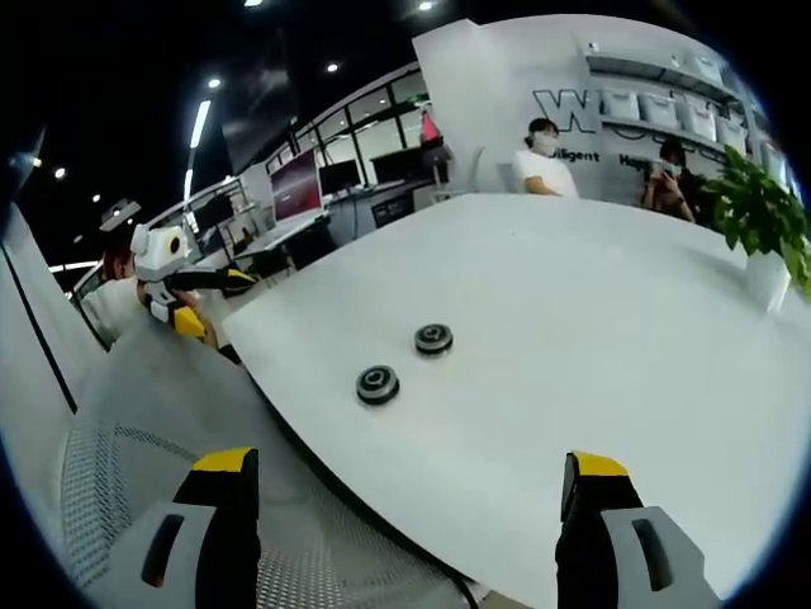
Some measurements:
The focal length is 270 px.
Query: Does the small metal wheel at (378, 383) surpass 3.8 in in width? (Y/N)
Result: N.
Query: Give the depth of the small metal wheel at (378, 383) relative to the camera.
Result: Around 254 mm.
